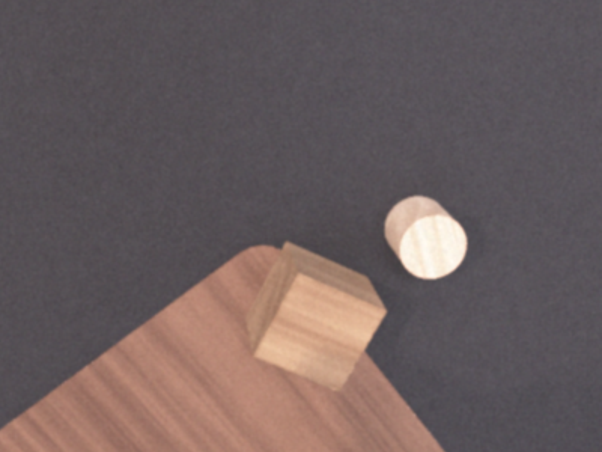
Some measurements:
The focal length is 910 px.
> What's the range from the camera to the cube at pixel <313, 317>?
28.0cm.
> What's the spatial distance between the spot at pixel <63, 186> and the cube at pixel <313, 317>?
9.0cm.
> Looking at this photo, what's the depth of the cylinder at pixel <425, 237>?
28.8cm.
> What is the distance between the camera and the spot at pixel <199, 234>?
29.9cm.
